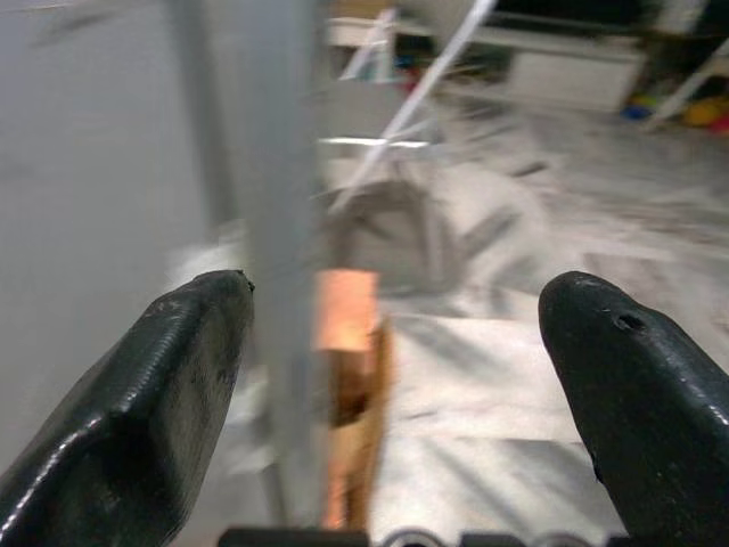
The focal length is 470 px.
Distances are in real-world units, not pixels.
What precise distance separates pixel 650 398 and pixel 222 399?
72mm

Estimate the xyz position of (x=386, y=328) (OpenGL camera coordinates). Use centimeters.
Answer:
(4.3, -12.6, -104.2)

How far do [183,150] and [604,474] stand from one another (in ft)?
0.531

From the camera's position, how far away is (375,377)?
947 mm

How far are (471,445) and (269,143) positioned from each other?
2.799 feet

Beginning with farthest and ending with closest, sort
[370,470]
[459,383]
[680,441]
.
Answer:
1. [459,383]
2. [370,470]
3. [680,441]

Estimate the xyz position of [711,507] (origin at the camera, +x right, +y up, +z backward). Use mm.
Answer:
(44, -30, -60)

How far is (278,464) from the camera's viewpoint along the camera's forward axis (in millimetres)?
356

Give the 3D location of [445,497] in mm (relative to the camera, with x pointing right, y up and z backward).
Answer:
(140, -402, -827)

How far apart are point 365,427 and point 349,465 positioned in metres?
0.081

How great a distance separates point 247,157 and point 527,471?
0.884 metres

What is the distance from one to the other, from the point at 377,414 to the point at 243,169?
76.6 cm

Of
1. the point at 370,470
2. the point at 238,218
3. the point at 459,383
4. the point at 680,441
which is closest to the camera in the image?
the point at 680,441

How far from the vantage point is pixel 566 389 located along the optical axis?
0.092 m

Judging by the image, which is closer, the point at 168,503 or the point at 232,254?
the point at 168,503

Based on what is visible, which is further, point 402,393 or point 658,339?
point 402,393

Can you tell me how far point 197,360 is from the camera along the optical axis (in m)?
0.072

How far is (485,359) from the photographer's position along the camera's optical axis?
3.451 ft

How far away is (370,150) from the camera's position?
94.5cm

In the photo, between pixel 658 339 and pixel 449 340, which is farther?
pixel 449 340

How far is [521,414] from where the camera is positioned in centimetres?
95.6

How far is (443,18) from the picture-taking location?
896mm

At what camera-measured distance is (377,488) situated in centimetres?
83.0
